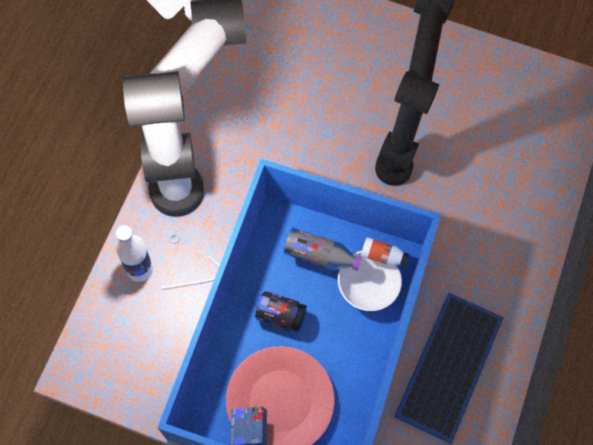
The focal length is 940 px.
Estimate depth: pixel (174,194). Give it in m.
2.07 m

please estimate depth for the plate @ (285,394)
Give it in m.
1.98 m

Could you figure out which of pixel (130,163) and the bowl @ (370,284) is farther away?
Pixel (130,163)

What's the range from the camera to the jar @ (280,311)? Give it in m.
1.98 m

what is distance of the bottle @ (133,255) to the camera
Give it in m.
1.93 m

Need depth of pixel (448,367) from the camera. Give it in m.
2.00 m

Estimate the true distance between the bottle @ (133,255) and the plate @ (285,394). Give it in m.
0.43 m

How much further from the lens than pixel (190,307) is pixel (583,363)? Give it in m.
0.72 m

